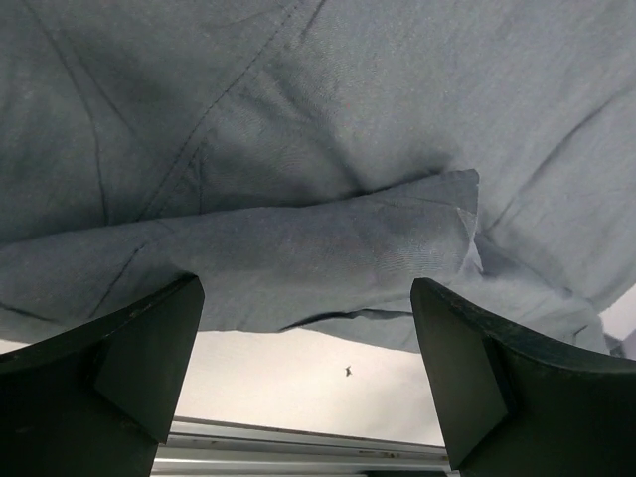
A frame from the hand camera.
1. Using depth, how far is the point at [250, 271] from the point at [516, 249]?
The distance is about 0.242 meters.
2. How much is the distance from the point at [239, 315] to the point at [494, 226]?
Best guess: 0.200 meters.
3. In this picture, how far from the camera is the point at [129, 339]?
Depth: 0.097 meters.
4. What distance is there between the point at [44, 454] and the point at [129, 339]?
Approximately 0.031 meters.
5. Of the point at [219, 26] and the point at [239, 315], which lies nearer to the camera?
The point at [219, 26], by the look of it.
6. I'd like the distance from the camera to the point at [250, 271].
Approximately 0.155 meters.
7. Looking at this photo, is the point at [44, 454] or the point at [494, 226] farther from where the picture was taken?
I'd go with the point at [494, 226].
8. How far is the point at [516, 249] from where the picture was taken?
Maybe 0.311 meters.
